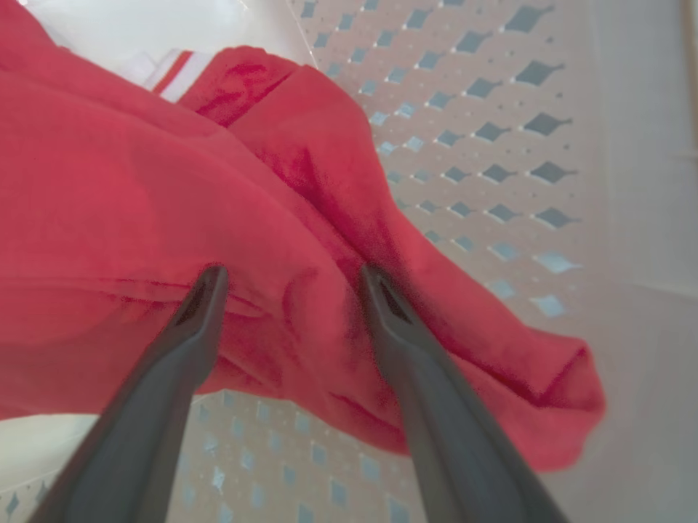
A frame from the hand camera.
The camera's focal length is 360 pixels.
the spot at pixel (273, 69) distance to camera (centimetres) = 13.9
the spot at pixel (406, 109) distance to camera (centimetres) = 12.2
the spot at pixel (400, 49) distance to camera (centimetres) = 11.2
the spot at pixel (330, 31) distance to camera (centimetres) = 13.2
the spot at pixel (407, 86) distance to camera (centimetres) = 11.8
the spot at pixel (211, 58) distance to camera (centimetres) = 14.1
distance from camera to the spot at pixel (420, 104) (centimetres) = 11.7
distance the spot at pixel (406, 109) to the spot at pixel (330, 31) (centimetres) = 4.5
